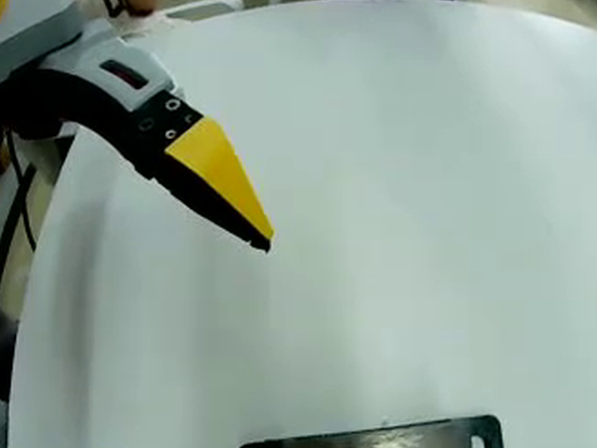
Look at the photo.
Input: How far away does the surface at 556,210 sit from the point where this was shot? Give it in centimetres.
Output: 24.0 centimetres.
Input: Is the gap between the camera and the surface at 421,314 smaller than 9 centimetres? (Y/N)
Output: N.
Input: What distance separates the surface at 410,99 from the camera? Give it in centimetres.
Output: 31.7 centimetres.
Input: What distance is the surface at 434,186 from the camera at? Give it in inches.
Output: 10.2 inches.
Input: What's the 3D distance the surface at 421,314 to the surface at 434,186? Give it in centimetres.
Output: 9.7 centimetres.
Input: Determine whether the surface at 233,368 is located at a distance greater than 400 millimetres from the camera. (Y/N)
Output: N.
